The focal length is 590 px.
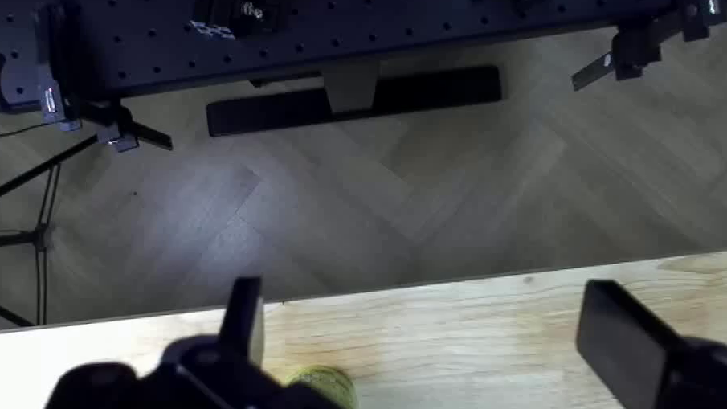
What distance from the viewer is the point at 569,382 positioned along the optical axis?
56.3 centimetres

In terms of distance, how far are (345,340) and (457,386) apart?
11.5cm

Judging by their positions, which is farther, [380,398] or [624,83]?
[624,83]

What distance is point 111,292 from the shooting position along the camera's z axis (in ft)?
4.070

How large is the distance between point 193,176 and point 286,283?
30.5 cm

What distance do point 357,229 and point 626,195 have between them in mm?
553

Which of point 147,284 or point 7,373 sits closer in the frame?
point 7,373

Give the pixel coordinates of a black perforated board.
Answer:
[158,34]

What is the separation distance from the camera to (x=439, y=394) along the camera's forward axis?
561mm

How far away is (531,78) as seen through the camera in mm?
1258

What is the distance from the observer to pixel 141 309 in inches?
48.92

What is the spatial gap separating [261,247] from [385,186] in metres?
0.293

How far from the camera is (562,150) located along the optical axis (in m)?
1.260

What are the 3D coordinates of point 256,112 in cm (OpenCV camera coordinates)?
(-22.4, -19.2, 122.2)

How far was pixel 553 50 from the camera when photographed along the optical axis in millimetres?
1259

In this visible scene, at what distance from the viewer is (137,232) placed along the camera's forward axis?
1240 mm

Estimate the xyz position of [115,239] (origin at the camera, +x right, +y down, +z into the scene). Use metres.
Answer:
(-0.540, 0.075, 1.240)
